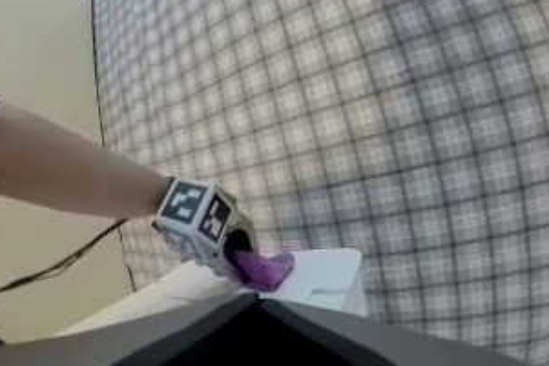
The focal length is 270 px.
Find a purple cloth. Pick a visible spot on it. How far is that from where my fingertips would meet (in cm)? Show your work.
Where the fingertips would meet: pixel (251, 290), depth ~ 10.7 cm
Purple cloth: pixel (261, 270), depth ~ 40.3 cm
Ahead = object depth - fingertip depth = 40.3 - 10.7 = 29.6 cm
Right of the fingertips ~ -0.4 cm
Down from the fingertips ~ 11.4 cm
Distance = sqrt(ahead**2 + right**2 + down**2) = sqrt(29.6**2 + (-0.4)**2 + 11.4**2) = 31.7 cm
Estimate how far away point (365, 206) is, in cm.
55.8
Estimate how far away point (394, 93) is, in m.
0.516
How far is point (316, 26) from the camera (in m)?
0.583
